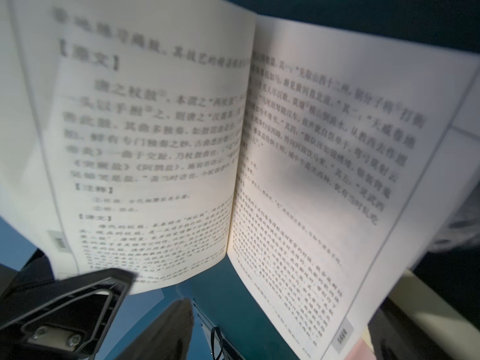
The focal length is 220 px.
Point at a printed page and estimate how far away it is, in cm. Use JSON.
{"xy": [379, 123], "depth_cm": 7.9}
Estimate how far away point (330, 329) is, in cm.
12.3
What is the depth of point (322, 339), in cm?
12.9
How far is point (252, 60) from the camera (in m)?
0.11
